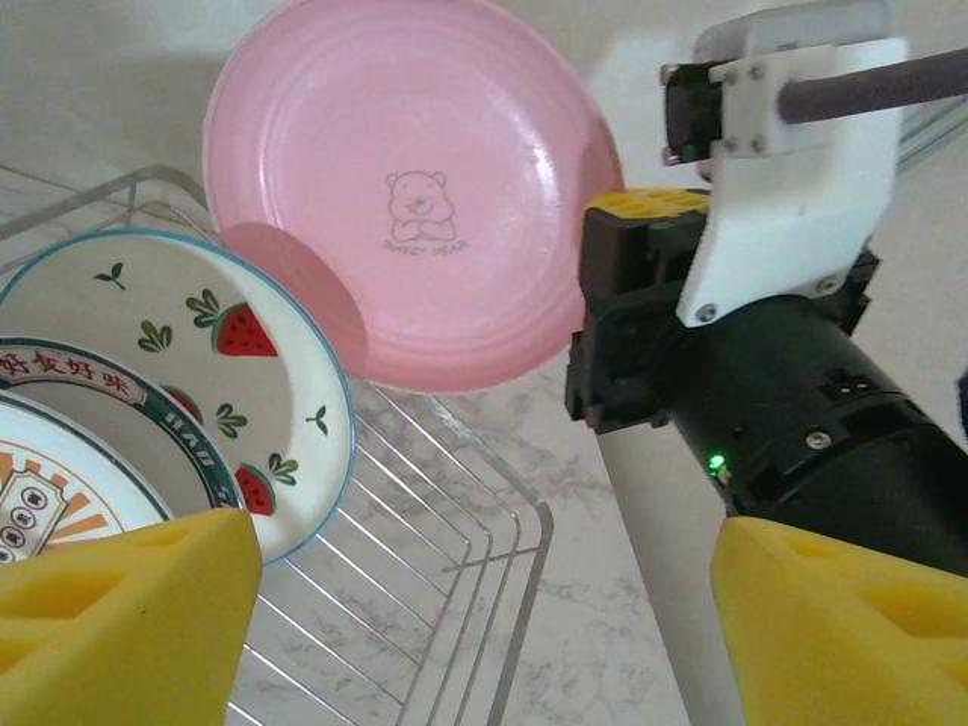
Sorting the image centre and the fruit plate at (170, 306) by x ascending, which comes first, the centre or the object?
the object

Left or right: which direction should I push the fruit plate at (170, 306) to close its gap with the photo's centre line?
right

